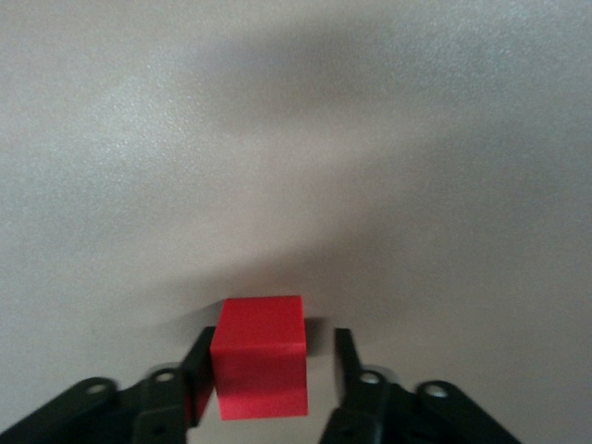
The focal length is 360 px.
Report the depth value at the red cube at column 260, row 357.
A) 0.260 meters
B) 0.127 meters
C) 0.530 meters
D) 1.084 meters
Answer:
B) 0.127 meters
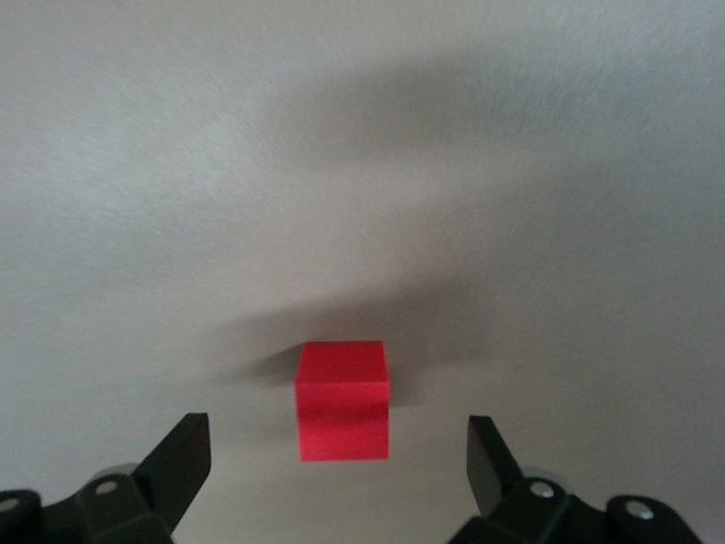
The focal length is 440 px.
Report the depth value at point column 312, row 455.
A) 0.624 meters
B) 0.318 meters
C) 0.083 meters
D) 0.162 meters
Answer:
D) 0.162 meters
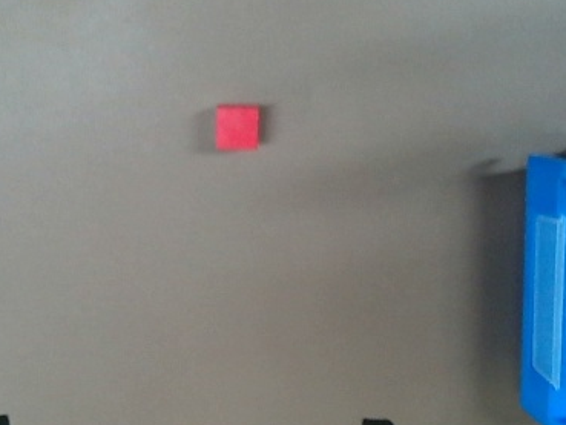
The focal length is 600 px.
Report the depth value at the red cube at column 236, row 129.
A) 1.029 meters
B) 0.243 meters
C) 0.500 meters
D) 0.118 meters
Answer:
C) 0.500 meters
